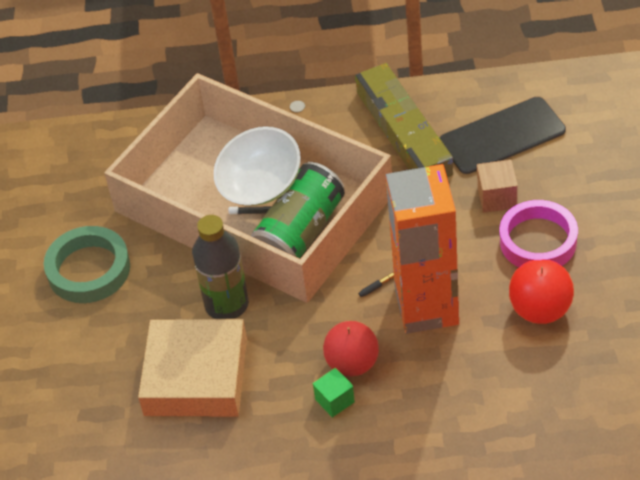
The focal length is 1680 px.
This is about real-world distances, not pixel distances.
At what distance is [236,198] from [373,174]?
17.3cm

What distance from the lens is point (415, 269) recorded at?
1.911 m

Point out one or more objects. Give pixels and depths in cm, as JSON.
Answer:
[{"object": "box", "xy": [424, 248], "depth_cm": 188.4}, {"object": "block", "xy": [497, 186], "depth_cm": 208.1}]

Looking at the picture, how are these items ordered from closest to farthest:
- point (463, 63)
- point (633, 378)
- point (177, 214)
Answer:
1. point (633, 378)
2. point (177, 214)
3. point (463, 63)

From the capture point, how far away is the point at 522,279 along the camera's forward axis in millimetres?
1959

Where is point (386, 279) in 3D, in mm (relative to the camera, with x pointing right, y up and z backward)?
(81, -48, -2049)

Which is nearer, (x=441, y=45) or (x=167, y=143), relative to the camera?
(x=167, y=143)

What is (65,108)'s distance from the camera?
3.499 meters

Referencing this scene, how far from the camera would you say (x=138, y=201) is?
6.921 feet

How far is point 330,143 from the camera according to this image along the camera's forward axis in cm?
213.3

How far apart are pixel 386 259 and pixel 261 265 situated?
0.158 meters

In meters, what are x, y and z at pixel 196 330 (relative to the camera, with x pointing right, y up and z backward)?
(-0.146, -0.107, -1.983)

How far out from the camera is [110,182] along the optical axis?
2117mm

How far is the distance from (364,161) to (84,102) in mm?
1505

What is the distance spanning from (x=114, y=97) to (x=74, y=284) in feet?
4.898

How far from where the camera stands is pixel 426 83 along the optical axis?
2.265 metres

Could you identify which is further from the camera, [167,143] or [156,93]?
[156,93]

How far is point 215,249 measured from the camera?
1.948m
